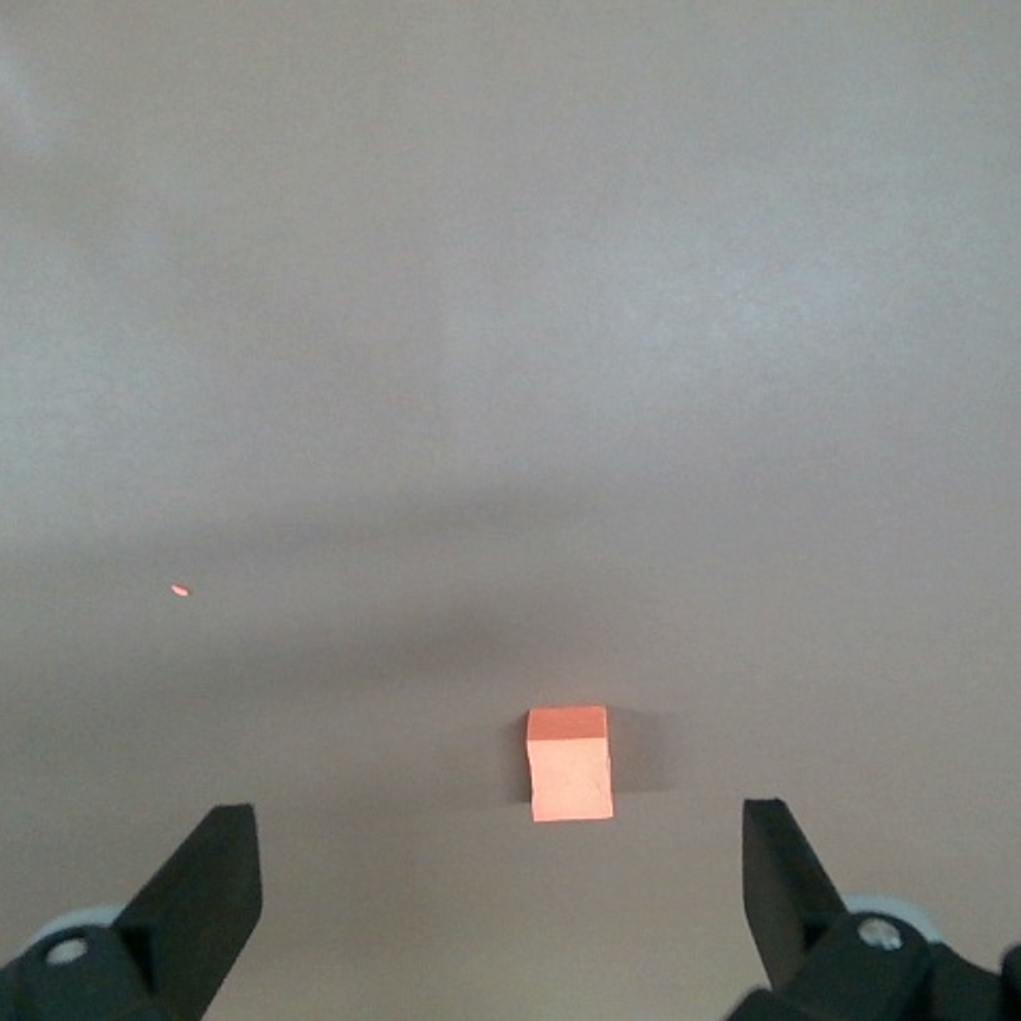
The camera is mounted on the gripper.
Carrying the orange block near (568, 762) to the tiny orange crumb near (181, 590) means a horizontal move to the left in the frame.
Vertical direction in the photo, the tiny orange crumb near (181, 590) to the orange block near (568, 762): down.
